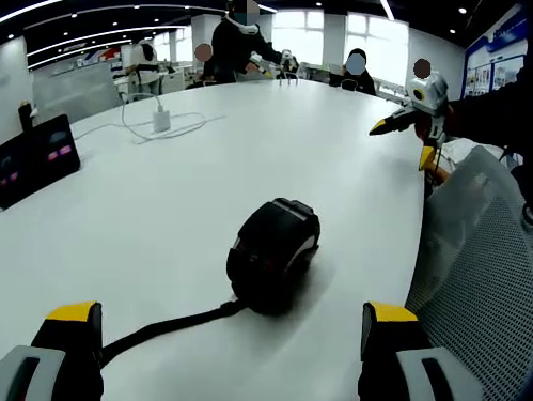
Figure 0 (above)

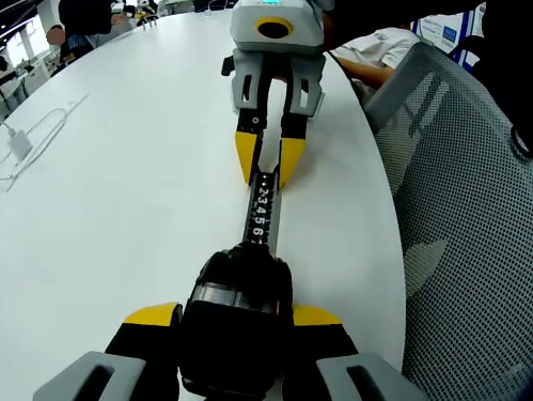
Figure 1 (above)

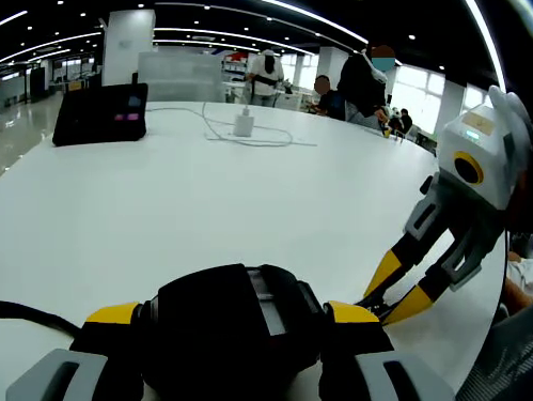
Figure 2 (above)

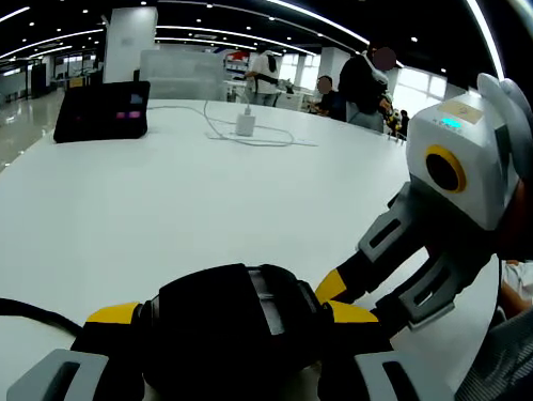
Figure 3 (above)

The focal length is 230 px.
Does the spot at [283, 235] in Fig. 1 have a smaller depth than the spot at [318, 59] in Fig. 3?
Yep.
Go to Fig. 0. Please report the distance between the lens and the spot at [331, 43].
About 459 centimetres.
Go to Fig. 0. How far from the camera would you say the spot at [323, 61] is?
About 498 centimetres.
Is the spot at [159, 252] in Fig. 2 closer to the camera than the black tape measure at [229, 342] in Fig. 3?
Nope.
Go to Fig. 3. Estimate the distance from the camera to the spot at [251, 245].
About 23 centimetres.
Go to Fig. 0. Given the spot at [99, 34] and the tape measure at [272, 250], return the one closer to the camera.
The tape measure at [272, 250].
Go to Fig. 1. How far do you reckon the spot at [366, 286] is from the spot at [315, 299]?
About 5 centimetres.
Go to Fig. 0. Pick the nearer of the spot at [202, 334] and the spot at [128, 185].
The spot at [202, 334].
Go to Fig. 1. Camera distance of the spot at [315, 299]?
About 17 centimetres.
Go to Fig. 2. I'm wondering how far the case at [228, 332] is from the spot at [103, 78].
About 525 centimetres.
